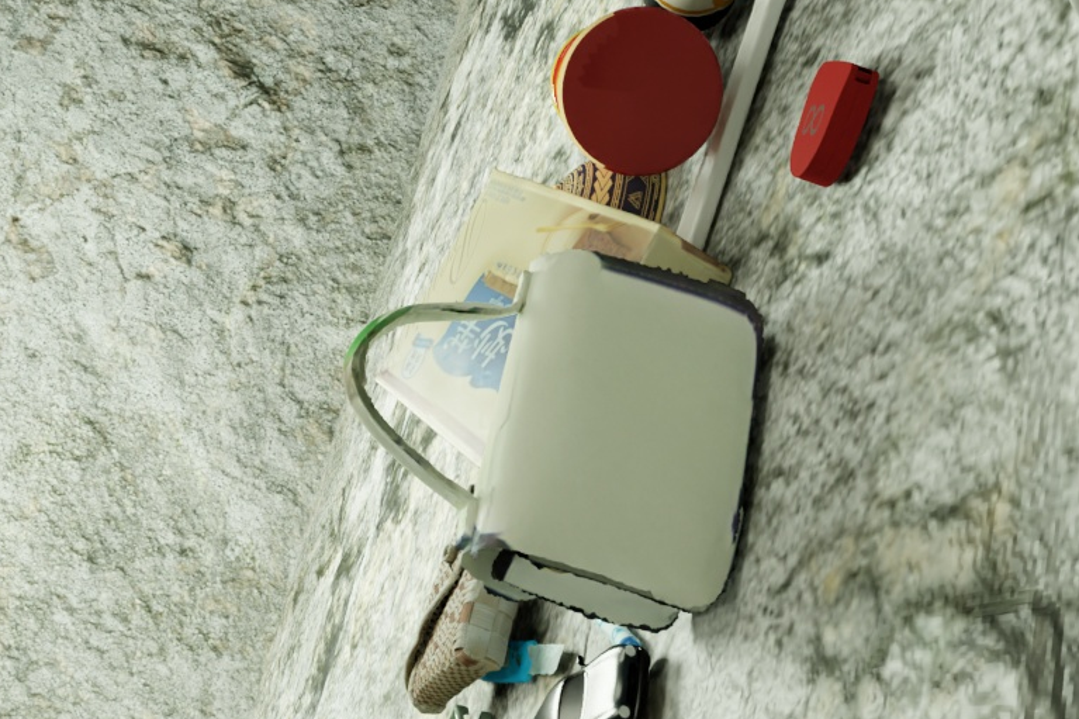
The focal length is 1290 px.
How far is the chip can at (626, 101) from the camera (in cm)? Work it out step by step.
Edge pixels: (552, 91), (723, 91)
Actual span across the view ≈ 10.2 cm
Apparent span = 723 − 552 = 171 px
Depth = focal length × actual span / apparent span = 1290 × 10.2 / 171 = 76.9 cm
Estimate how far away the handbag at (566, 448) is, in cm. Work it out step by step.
Edge pixels: (343, 385), (758, 385)
Actual span across the view ≈ 18.0 cm
Apparent span = 758 − 343 = 415 px
Depth = focal length × actual span / apparent span = 1290 × 18.0 / 415 = 56.0 cm
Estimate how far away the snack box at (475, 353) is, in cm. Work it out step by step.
Edge pixels: (621, 211), (477, 463)
Actual span across the view ≈ 16.3 cm
Apparent span = √((621 − 477)² + (463 − 211)²) = 290 px
Depth = focal length × actual span / apparent span = 1290 × 16.3 / 290 = 72.5 cm
